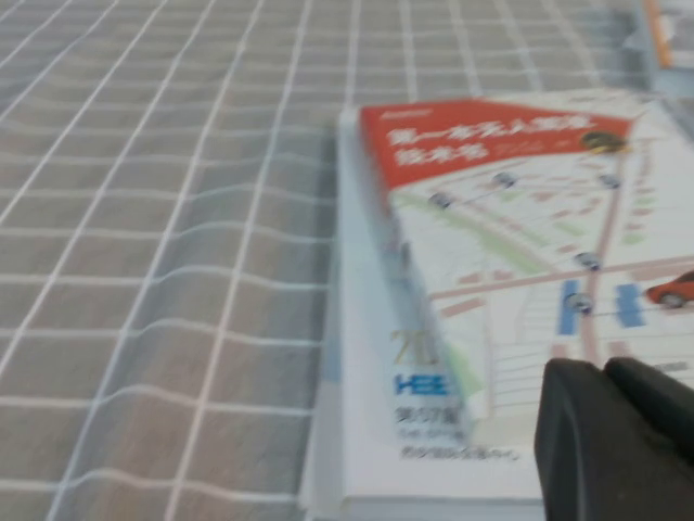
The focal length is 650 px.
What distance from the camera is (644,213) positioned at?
318mm

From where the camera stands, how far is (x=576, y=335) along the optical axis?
257 mm

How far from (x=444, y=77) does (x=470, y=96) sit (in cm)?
3.5

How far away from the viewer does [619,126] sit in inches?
15.05

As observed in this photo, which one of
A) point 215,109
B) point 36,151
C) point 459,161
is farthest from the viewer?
point 215,109

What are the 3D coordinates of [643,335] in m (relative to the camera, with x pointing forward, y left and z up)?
(0.257, -0.118, -0.026)

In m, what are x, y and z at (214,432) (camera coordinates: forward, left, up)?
(0.260, 0.050, -0.064)

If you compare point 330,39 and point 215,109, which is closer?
point 215,109

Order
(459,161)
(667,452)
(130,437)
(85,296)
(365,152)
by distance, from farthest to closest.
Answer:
1. (365,152)
2. (459,161)
3. (85,296)
4. (130,437)
5. (667,452)

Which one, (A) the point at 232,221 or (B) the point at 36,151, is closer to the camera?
(A) the point at 232,221

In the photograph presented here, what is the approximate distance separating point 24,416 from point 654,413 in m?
0.251

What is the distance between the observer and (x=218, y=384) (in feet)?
0.912

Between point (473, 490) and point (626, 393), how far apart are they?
0.134 meters

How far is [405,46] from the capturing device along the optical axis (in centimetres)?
57.1

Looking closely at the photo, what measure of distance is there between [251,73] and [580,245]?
0.329 meters

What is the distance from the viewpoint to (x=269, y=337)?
30.0 cm

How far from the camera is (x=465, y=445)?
0.770 ft

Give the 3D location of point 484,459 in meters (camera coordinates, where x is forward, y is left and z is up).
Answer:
(0.230, -0.050, -0.066)

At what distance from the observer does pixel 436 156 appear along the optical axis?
36.1 cm

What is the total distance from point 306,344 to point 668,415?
21.4 cm

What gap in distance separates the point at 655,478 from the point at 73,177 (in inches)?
15.87

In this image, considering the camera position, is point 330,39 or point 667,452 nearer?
point 667,452

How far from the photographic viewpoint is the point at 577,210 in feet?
1.055
